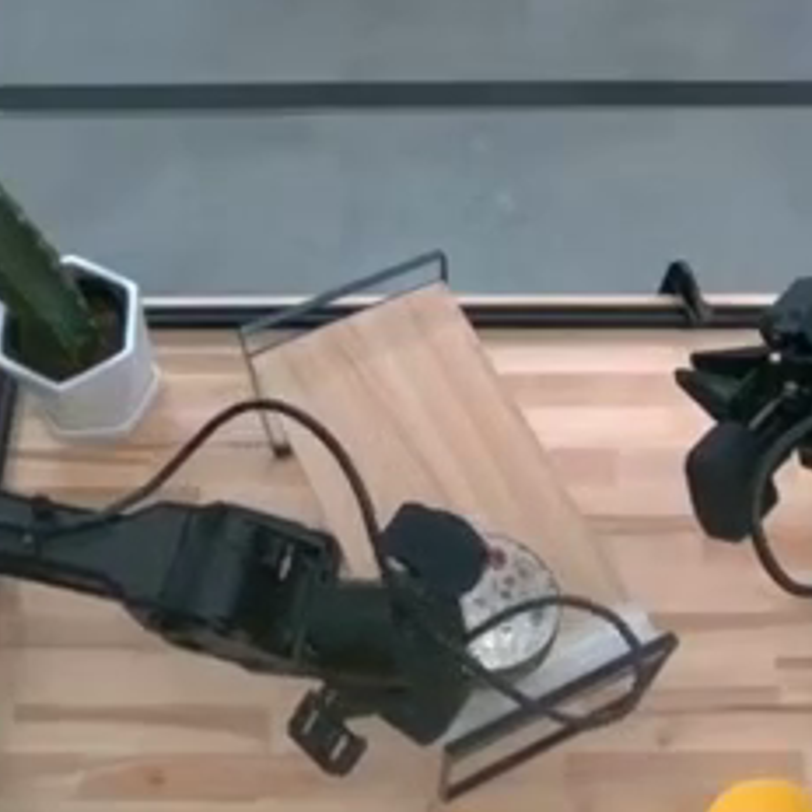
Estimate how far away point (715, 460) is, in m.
0.602
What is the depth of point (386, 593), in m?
0.573
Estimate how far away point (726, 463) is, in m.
0.602
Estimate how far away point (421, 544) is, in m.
0.713
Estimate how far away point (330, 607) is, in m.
0.591
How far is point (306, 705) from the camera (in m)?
0.740
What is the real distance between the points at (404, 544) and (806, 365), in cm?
27.4
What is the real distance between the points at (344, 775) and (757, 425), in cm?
34.0
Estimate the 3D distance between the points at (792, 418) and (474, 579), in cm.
21.5
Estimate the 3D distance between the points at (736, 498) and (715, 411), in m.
0.092
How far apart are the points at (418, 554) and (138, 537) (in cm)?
19.2
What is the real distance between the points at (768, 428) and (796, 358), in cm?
7.1
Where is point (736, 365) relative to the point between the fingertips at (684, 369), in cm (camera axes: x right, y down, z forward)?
2.6, 0.0, -2.5
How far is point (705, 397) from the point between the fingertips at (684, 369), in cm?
3.6
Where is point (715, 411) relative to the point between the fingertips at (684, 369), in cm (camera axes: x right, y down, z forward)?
1.2, 2.9, -3.0
